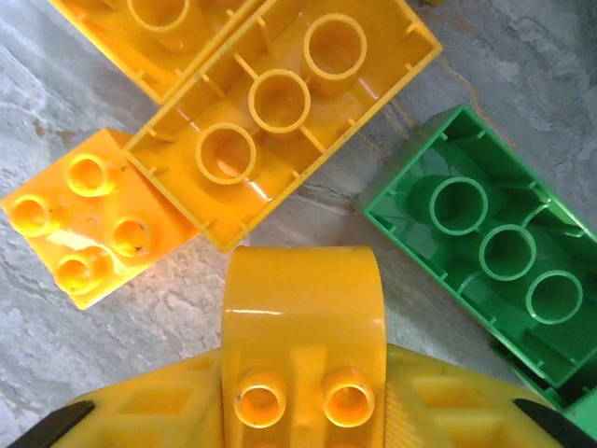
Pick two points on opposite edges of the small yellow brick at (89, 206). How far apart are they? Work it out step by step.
True size ≈ 3.1 cm
Edge pixels: (58, 161), (137, 275)
Size in pixels = √((137 − 58)² + (275 − 161)²) = 139 px
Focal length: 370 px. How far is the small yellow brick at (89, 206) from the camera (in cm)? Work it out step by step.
Depth = focal length × true size / size in pixels = 370 × 3.1 / 139 = 8.3 cm
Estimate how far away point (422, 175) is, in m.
0.09
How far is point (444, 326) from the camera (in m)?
0.11
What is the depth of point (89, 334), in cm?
10.8
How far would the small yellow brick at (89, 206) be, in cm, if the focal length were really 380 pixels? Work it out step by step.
Depth = focal length × true size / size in pixels = 380 × 3.1 / 139 = 8.5 cm
